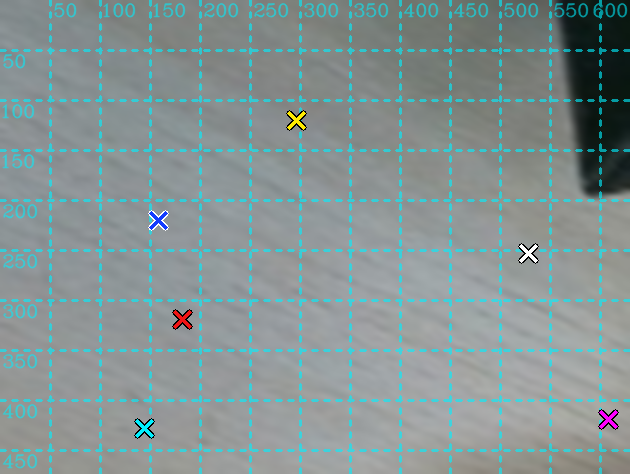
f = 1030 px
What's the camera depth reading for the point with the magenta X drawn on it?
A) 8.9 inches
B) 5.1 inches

B

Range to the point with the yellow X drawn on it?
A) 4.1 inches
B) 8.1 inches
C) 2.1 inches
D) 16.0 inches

A

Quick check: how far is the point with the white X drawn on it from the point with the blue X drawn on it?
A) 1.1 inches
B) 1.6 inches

B

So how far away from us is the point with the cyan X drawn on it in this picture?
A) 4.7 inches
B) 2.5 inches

A

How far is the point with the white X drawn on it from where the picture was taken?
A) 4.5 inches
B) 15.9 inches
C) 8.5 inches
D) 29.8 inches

A

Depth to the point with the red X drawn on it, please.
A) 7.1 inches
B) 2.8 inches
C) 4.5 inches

C

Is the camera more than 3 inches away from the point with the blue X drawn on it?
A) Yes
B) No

A

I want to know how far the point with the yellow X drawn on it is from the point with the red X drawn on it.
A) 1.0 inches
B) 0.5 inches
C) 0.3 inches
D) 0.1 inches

A

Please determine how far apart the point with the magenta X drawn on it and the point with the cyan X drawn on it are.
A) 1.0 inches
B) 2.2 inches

B

